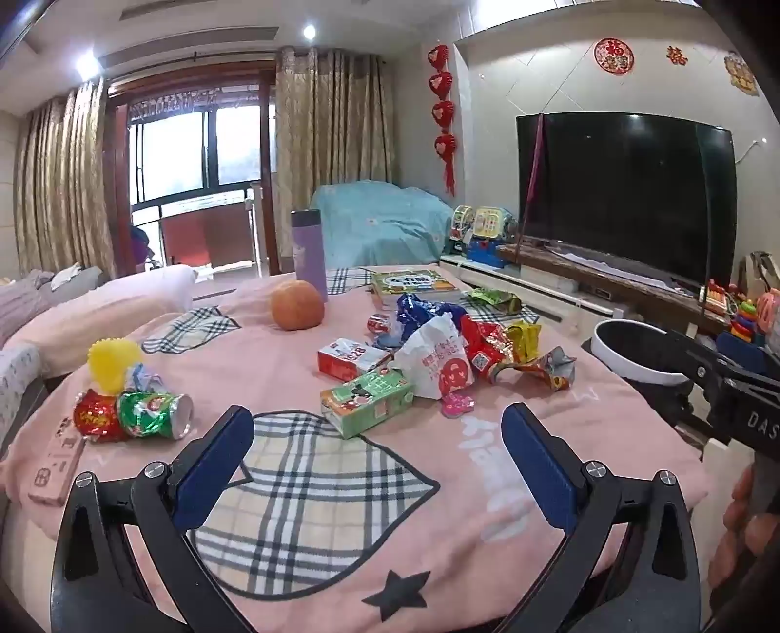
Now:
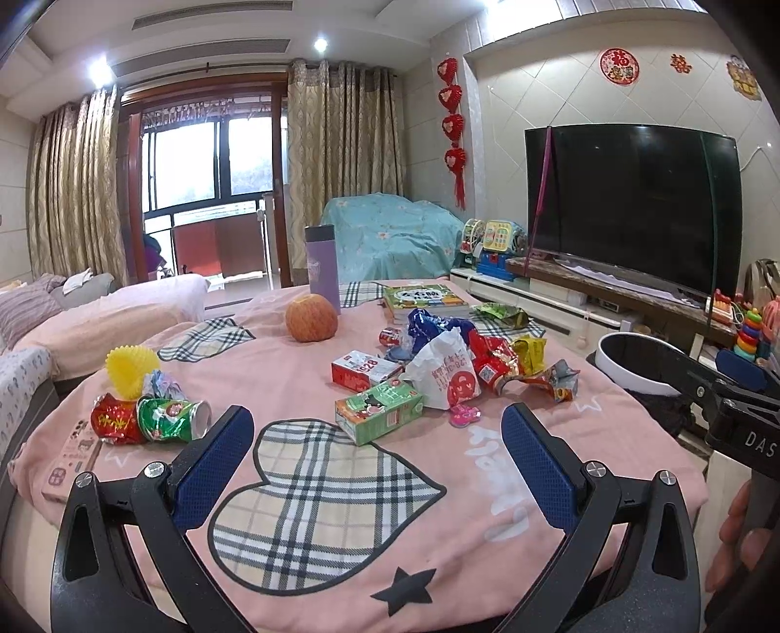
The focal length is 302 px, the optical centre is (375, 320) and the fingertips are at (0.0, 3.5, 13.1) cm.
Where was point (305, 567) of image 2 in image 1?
[292, 570]
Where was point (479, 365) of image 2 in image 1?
[472, 353]
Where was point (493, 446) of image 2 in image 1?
[488, 438]
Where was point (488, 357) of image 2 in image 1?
[481, 343]
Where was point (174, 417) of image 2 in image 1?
[155, 411]
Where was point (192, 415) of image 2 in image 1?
[173, 409]
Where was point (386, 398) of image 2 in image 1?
[374, 387]
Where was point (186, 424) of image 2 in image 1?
[167, 419]
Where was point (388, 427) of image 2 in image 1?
[377, 418]
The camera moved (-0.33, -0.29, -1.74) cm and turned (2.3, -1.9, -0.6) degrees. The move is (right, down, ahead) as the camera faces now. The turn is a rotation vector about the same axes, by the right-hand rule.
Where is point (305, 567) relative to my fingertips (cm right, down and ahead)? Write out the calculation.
Match in image 1: (292, 570)
Lens distortion: too large to triangulate
Depth ≈ 15.8 cm
Right of the camera ≈ -5.0 cm
Down from the camera ≈ 17.8 cm
Offset = (right, down, depth) - fingertips = (-5.0, 17.8, 15.8) - (0.0, 3.5, 13.1) = (-5.0, 14.3, 2.7) cm
Between the fingers? no
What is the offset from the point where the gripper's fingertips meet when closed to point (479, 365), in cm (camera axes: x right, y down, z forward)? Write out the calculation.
Match in image 1: (472, 353)
Lens distortion: small
Corrected for the turn = (472, 353) rotated by (-2.3, 1.9, 0.6) degrees = (483, 367)
Disparity in x = 483 - 479 = 4 px, too small to triangulate
Depth ≈ 33.9 cm
Right of the camera ≈ 12.3 cm
Down from the camera ≈ 5.4 cm
Offset = (right, down, depth) - fingertips = (12.3, 5.4, 33.9) - (0.0, 3.5, 13.1) = (12.3, 1.9, 20.8) cm
Between the fingers? no
